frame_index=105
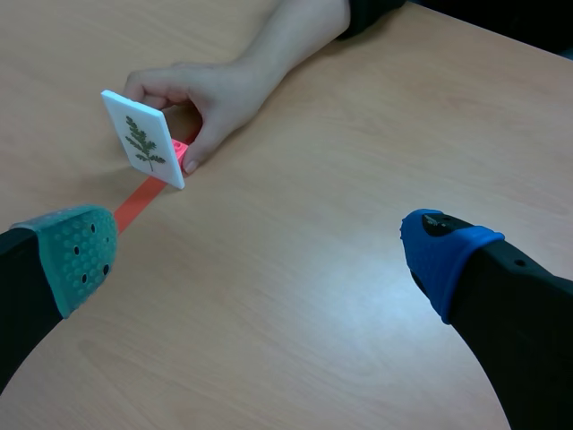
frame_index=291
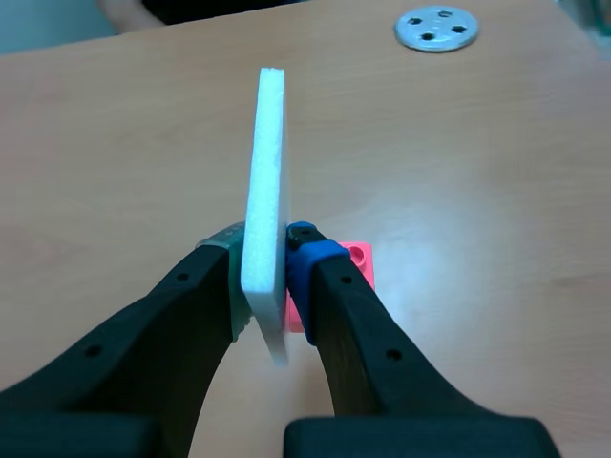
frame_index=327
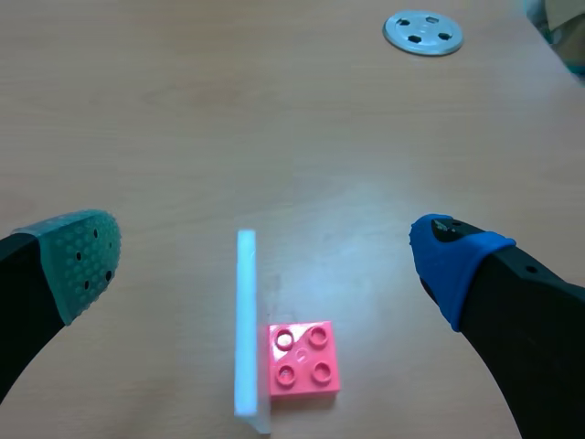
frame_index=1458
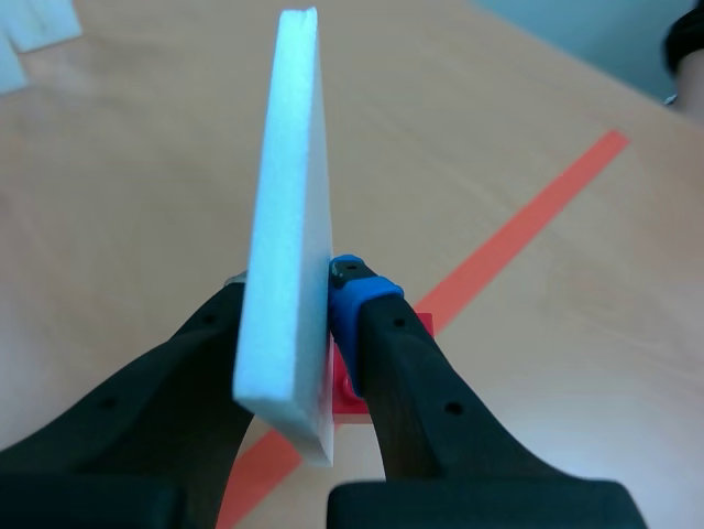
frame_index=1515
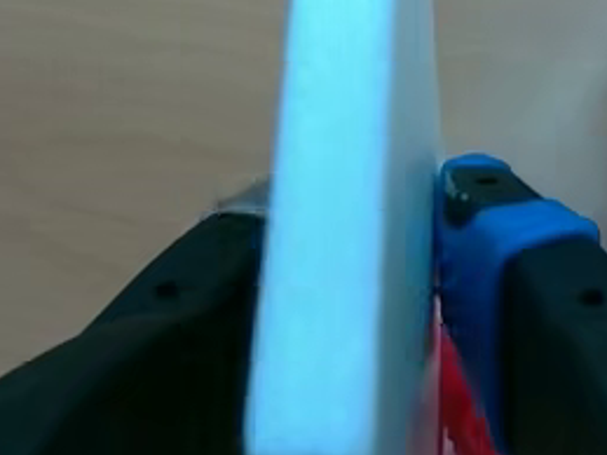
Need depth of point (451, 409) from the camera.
0.135m
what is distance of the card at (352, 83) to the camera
0.069m
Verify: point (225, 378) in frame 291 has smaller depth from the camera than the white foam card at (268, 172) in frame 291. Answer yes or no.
no
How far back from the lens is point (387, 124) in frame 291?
0.316m
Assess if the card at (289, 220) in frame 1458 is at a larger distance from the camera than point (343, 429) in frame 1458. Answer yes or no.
no
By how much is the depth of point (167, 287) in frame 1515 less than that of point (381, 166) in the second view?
0.193m
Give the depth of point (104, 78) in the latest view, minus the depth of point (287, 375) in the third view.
0.035m
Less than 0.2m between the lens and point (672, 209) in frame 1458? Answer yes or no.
no
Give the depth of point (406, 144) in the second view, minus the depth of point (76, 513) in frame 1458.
0.259m
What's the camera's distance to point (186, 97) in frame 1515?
0.201m
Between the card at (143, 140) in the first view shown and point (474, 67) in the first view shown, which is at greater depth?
point (474, 67) in the first view shown
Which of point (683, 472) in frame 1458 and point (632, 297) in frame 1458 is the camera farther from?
point (632, 297) in frame 1458
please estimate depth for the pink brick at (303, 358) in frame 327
0.174m
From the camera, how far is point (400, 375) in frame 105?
0.279m
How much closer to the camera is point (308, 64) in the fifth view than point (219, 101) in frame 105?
0.256m
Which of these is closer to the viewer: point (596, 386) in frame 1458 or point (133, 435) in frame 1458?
point (133, 435) in frame 1458
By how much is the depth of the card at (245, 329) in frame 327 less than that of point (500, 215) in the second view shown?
0.161m
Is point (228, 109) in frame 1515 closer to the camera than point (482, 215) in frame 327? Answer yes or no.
yes
